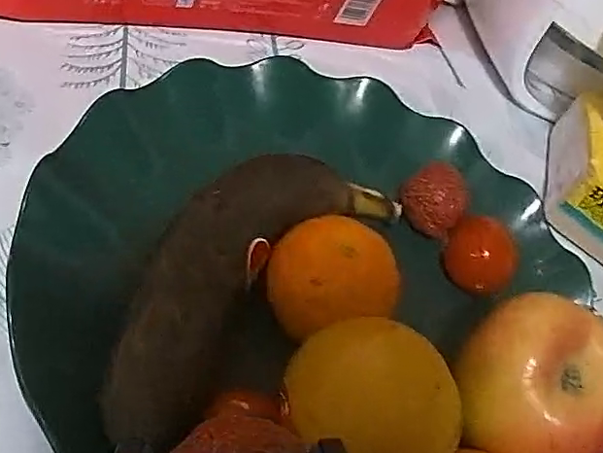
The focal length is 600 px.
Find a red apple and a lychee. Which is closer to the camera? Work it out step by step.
Red apple: pixel (546, 393), depth ≈ 16.6 cm
Lychee: pixel (434, 200), depth ≈ 23.7 cm
Depths: 16.6 < 23.7
Closer to the camera: red apple
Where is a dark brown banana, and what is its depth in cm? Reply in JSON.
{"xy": [206, 271], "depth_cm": 17.9}
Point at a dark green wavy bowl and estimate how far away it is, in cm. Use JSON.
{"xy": [70, 232], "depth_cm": 19.6}
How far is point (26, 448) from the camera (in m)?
0.174
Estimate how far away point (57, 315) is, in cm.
17.6
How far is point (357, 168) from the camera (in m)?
0.264
